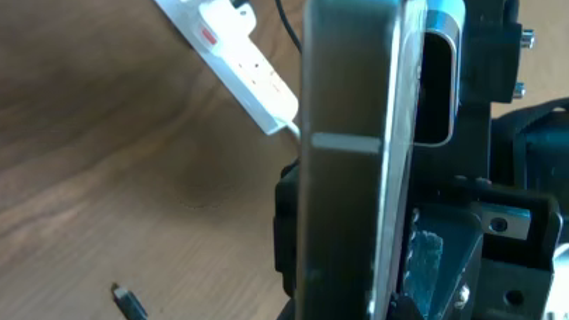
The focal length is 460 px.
**Question:** The surface at (144, 14) and the surface at (527, 302): which is further from the camera?
**Answer:** The surface at (144, 14)

**Question:** How far away from the viewer does the surface at (478, 89) sit?
**Answer:** About 0.135 meters

**Question:** Not the pixel distance, the real one: how far is the surface at (144, 14) from the surface at (464, 162)?
**Answer:** About 0.407 meters

**Question:** What is the distance between the camera and the surface at (512, 181)?
**Answer:** About 0.200 meters

